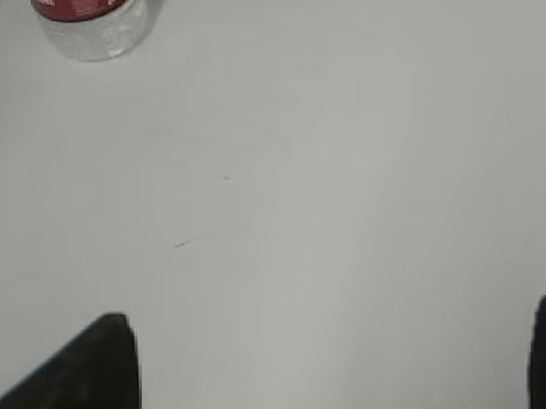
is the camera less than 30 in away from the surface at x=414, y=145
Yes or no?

Yes.

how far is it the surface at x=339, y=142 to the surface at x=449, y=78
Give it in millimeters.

Approximately 80 mm.

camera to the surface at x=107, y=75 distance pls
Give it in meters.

Approximately 0.466 m.

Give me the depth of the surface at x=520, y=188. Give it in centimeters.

Approximately 38.4 cm.

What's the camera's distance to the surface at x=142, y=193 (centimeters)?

Approximately 41.2 cm.

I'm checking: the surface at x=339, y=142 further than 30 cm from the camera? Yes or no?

Yes.

